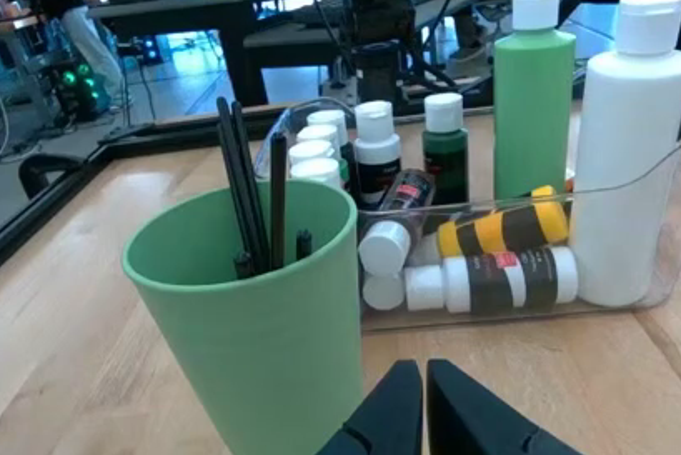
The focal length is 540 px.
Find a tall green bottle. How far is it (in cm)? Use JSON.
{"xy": [533, 82], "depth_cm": 34.7}
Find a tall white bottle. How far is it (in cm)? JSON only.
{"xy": [638, 137], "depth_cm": 26.5}
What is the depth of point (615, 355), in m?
0.29
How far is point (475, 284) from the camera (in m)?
0.32
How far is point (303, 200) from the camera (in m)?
0.23
